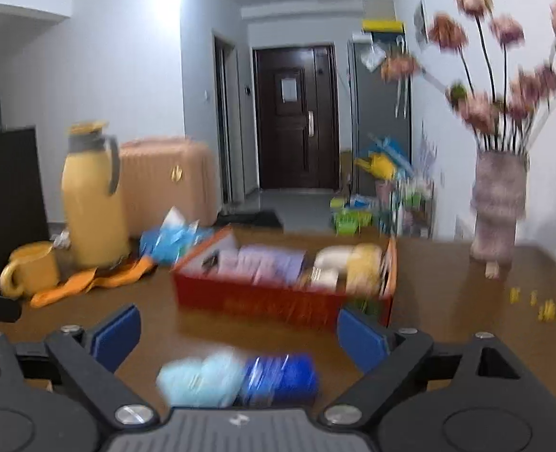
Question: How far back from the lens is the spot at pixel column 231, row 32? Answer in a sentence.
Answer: The spot at pixel column 231, row 32 is at a depth of 13.1 feet.

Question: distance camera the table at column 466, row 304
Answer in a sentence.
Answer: The camera depth at the table at column 466, row 304 is 1.7 feet.

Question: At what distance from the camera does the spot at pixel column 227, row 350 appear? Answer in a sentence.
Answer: The spot at pixel column 227, row 350 has a depth from the camera of 1.4 feet.

